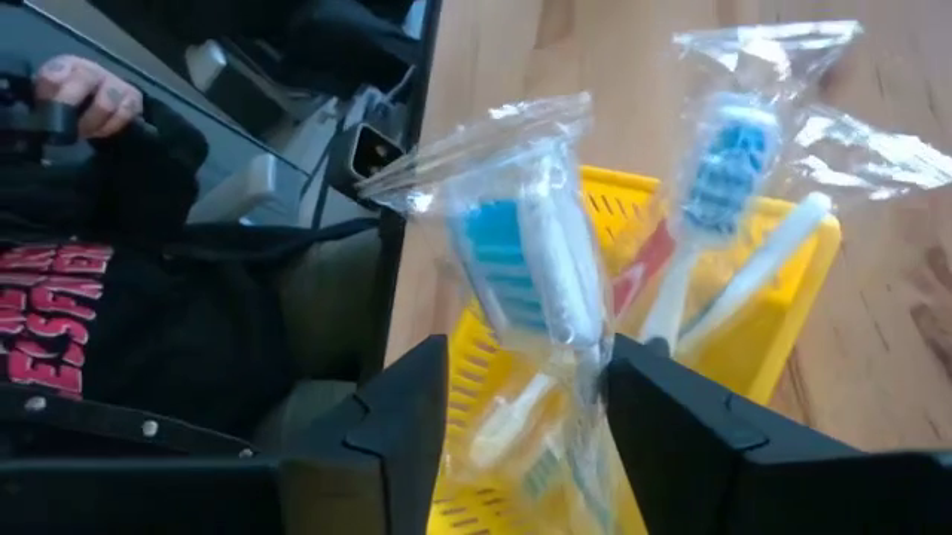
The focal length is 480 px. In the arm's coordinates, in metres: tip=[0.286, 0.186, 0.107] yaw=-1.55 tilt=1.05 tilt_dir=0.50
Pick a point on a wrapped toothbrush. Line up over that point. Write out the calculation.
Wrapped toothbrush: at (524, 283)
Where the gripper would land: (531, 347)
Error right in the image ≈ 0.006 m
Error up in the image ≈ 0.010 m
Image right, in the arm's axes = (cos(yaw), sin(yaw)) = (cos(-1.55), sin(-1.55)) = (0.021, -1.000)
Image up, in the arm's axes = (-sin(yaw), cos(yaw)) = (1.000, 0.021)
Move = error right · image right + error up · image up = 0.006 · (0.021, -1.000) + 0.010 · (1.000, 0.021) = (0.010, -0.006) m
Target = tip + move = (0.286, 0.186) + (0.010, -0.006) = (0.296, 0.180) m
Length of the move = √(0.010² + (-0.006)²) = 0.012 m
Lined up before moving (within 0.02 m)? 0.012 < 0.02, so yes
